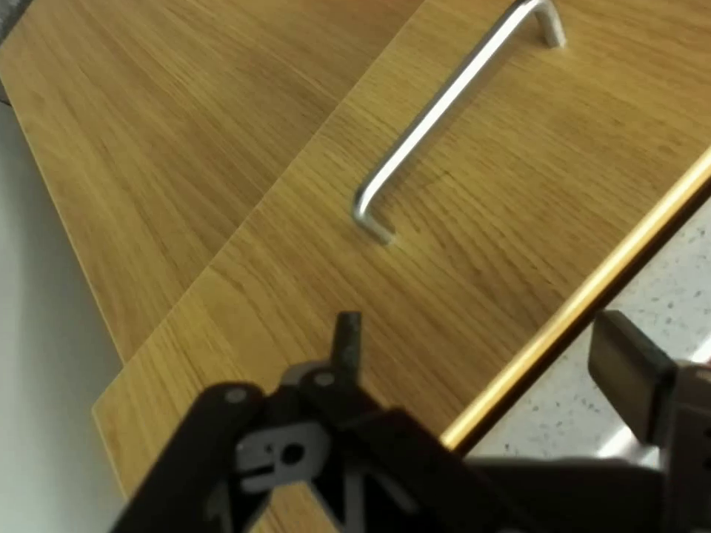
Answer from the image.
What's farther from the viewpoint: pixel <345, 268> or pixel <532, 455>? pixel <345, 268>
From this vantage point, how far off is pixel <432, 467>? 3.4 inches
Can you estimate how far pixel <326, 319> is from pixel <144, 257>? 7.6 inches
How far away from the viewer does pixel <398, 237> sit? 8.8 inches
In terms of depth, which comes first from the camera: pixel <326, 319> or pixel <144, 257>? pixel <326, 319>
